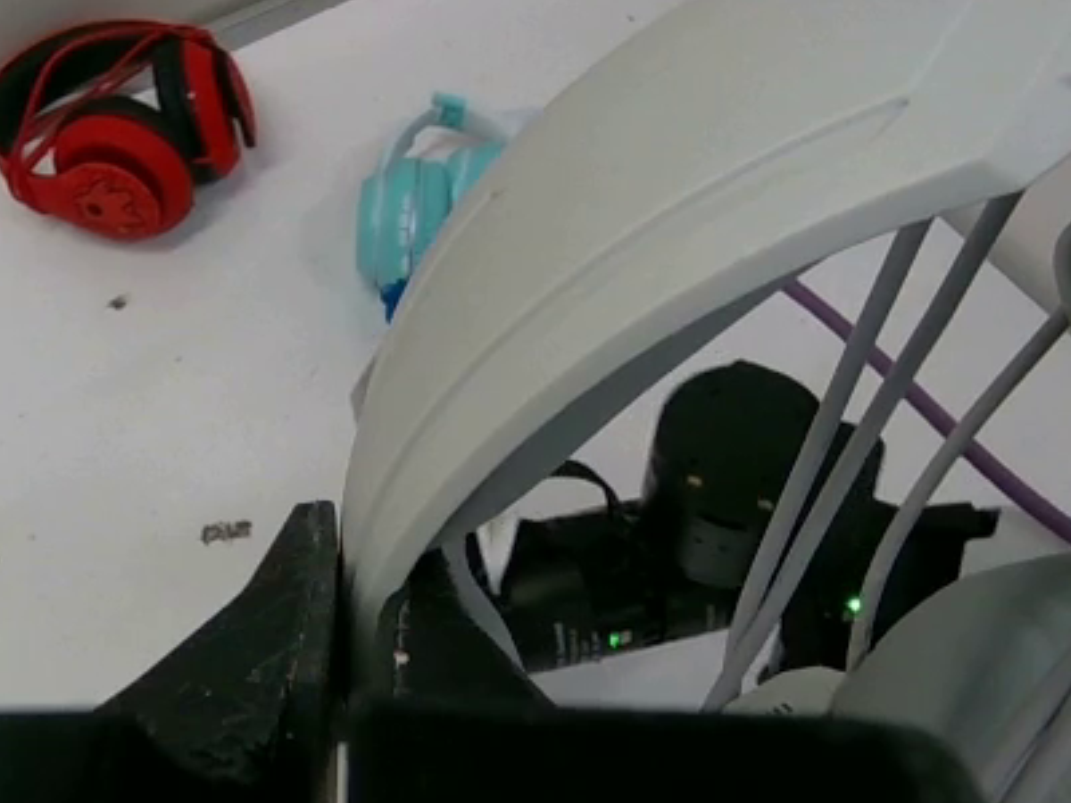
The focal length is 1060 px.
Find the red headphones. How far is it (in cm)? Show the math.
Location: (121, 135)
Edges: (7, 183), (237, 68)
Size in pixels = sqrt((237 - 7)^2 + (183 - 68)^2) = 257 px
True size ≈ 15.7 cm
Depth = focal length * true size / size in pixels = 1060 * 15.7 / 257 = 64.8 cm
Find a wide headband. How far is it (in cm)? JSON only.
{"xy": [764, 121], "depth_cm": 8.8}
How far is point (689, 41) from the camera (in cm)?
10.0
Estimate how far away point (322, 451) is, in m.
0.625
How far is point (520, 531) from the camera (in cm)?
39.0
